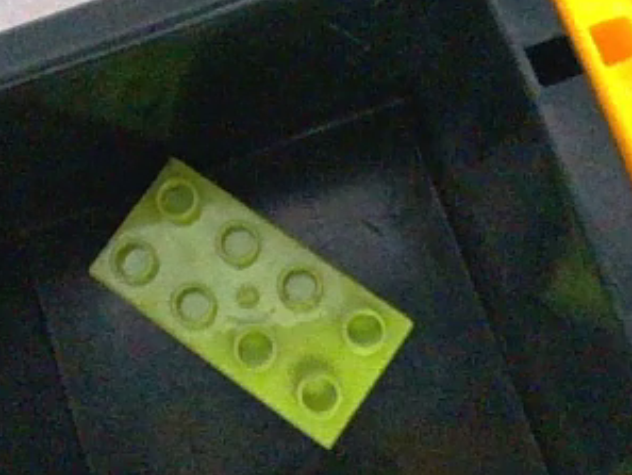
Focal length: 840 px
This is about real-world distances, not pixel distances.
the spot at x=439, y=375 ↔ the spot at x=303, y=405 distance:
39mm.
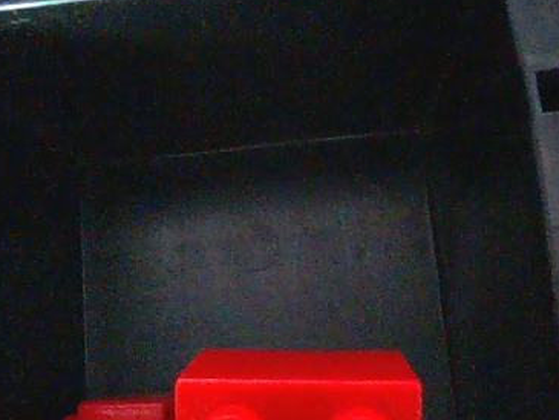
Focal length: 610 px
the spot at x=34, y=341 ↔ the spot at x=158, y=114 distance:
61mm.
